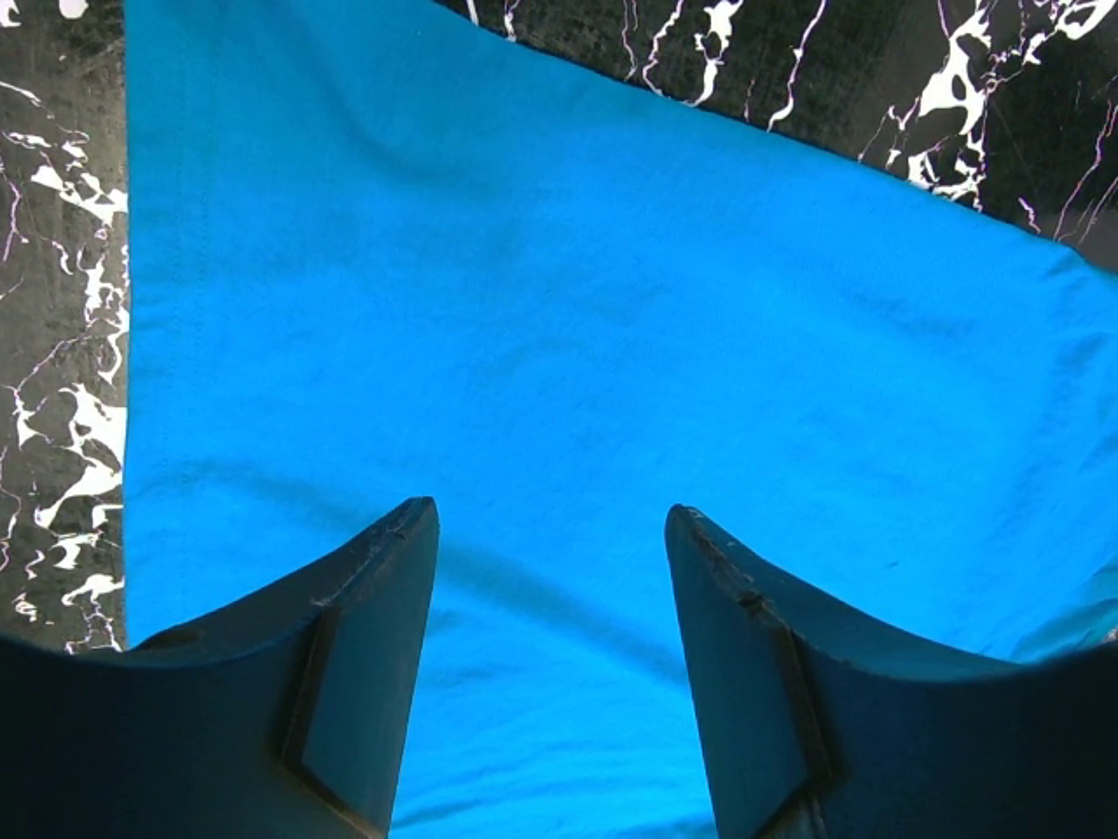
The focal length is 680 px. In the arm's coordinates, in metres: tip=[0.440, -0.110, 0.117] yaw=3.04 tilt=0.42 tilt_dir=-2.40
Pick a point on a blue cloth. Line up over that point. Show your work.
Blue cloth: pixel (460, 270)
Where the gripper would land: (472, 330)
Offset right in the image ≈ -0.003 m
Offset up in the image ≈ 0.022 m
Image right, in the arm's axes = (cos(yaw), sin(yaw)) = (cos(3.04), sin(3.04)) = (-0.995, 0.101)
Image up, in the arm's axes = (-sin(yaw), cos(yaw)) = (-0.101, -0.995)
Move = offset right × image right + offset up × image up = -0.003 × (-0.995, 0.101) + 0.022 × (-0.101, -0.995) = (0.001, -0.022) m
New position = tip + move = (0.440, -0.110) + (0.001, -0.022) = (0.441, -0.132) m
Length of the move = √(0.001² + (-0.022)²) = 0.022 m
Lined up already (within 0.02 m)? 0.022 ≥ 0.02, so no
